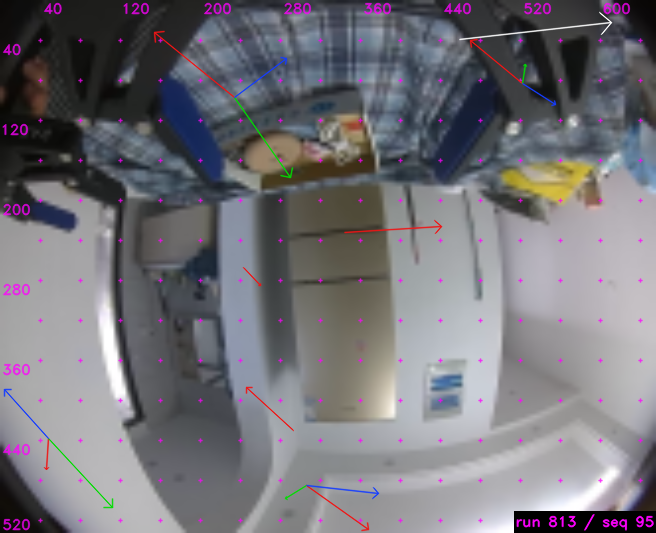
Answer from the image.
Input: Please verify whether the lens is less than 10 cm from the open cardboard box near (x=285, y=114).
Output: no
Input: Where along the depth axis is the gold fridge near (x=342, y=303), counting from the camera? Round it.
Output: about 127 cm
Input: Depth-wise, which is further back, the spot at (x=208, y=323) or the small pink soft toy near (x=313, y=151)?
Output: the spot at (x=208, y=323)
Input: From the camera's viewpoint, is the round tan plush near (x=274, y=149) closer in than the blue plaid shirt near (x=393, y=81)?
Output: no
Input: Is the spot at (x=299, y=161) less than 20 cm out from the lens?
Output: no
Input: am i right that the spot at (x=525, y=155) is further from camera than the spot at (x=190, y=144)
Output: yes
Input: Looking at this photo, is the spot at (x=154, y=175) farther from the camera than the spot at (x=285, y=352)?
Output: no
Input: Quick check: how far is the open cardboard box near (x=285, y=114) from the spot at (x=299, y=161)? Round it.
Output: about 17 cm
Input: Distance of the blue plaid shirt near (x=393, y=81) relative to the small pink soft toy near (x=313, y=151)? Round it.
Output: about 15 cm
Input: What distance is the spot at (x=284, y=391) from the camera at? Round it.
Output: about 167 cm
